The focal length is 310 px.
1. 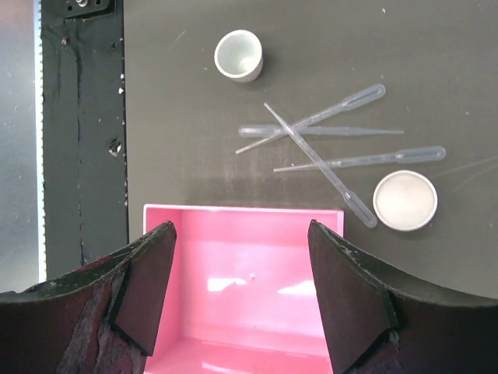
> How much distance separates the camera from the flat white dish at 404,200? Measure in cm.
About 27.1 centimetres.
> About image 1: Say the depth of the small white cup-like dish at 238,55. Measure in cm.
About 30.3 centimetres.
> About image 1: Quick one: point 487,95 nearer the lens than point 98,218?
Yep.
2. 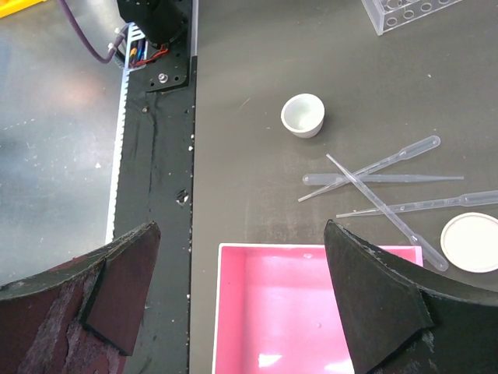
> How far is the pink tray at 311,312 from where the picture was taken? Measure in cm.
About 30.7 centimetres.
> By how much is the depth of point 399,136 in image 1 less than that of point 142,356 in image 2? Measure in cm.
7.3 centimetres.
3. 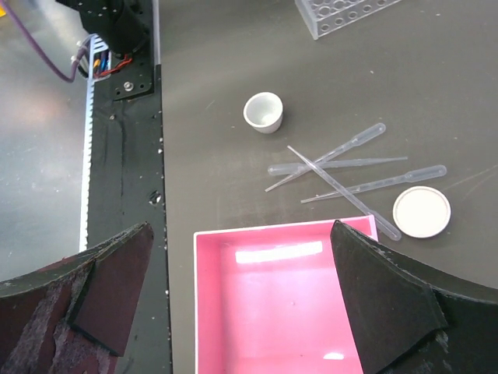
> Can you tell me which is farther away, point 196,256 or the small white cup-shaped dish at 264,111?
The small white cup-shaped dish at 264,111.
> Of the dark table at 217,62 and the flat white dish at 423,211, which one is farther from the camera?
The dark table.
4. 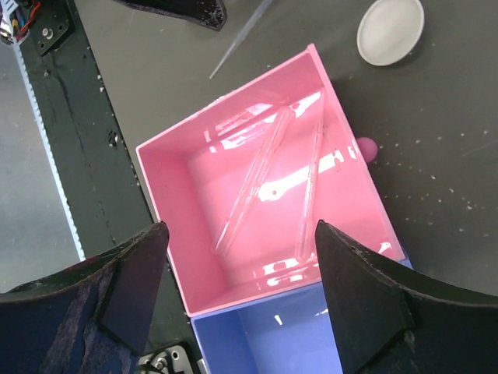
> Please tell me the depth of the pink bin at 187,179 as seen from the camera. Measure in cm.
About 31.2 centimetres.
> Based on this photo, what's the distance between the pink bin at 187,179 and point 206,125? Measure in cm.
About 7.1 centimetres.
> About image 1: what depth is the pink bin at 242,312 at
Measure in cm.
About 31.3 centimetres.
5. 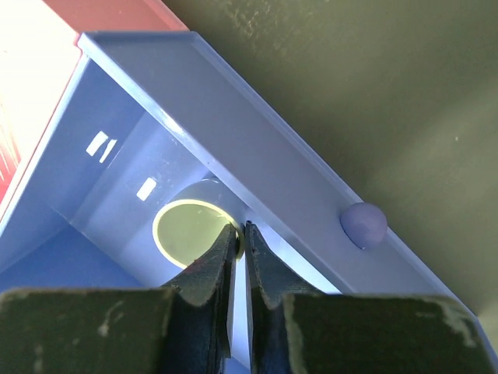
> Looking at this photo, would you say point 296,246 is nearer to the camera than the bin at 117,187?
Yep.
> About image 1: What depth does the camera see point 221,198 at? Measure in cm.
About 32.5 centimetres.
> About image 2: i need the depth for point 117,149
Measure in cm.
About 44.1 centimetres.
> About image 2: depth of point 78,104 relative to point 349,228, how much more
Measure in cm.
About 17.3 centimetres.
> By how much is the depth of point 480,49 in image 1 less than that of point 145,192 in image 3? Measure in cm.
14.0 centimetres.
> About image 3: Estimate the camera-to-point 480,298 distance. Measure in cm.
About 6.3 centimetres.
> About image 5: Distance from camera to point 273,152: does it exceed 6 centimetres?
Yep.
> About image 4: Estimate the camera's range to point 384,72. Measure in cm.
About 25.2 centimetres.
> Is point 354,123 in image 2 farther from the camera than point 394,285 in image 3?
Yep.
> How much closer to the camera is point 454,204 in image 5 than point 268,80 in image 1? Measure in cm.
16.3 centimetres.
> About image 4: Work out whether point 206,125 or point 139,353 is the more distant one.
Point 206,125.
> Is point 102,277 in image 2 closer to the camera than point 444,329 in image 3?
Nope.
